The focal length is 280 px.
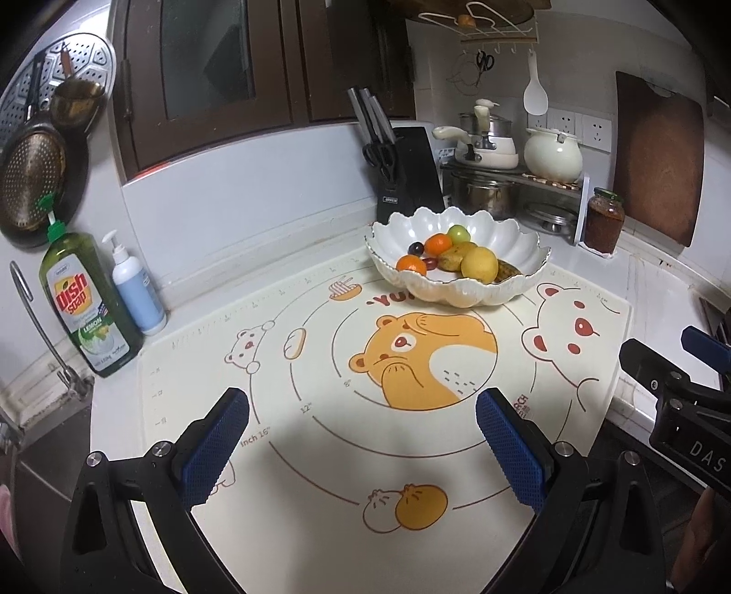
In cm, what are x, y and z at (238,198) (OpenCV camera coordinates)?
(-22.9, -20.7, 45.3)

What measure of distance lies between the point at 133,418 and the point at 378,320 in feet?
1.15

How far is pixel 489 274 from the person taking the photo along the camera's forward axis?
35.4 cm

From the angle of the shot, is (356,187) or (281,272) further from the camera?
(356,187)

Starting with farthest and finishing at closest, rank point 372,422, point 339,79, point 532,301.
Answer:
1. point 339,79
2. point 532,301
3. point 372,422

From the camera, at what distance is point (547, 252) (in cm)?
33.7

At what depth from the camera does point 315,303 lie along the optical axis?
407 mm

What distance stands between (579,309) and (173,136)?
0.76 meters

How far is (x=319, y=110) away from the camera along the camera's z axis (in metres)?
0.52

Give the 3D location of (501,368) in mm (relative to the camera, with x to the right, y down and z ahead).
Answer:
(151, 63, 275)

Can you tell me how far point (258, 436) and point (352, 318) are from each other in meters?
0.19

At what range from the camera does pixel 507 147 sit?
0.55 m

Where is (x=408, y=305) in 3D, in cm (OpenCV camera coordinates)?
(6.3, -0.7, 38.3)

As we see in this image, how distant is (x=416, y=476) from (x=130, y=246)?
1.735 feet

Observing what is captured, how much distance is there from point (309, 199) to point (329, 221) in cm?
6.7

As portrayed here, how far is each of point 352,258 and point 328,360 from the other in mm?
252

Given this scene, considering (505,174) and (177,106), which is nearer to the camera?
(177,106)

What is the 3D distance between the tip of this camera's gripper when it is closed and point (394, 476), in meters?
0.12

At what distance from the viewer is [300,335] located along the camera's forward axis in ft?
1.16

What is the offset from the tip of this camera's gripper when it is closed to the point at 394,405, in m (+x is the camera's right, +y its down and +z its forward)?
(0.031, 0.056, 0.127)

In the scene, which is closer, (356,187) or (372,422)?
(372,422)

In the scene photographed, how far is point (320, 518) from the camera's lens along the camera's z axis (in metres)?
0.17

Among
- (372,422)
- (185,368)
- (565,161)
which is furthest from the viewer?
(565,161)

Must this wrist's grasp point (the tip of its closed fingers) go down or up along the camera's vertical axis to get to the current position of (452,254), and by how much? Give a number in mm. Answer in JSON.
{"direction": "up", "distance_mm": 120}

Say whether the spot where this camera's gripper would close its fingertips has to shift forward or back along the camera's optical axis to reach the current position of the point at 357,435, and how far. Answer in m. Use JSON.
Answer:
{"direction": "forward", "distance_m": 0.103}

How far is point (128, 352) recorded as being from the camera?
0.33m

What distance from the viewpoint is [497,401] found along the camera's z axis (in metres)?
0.09
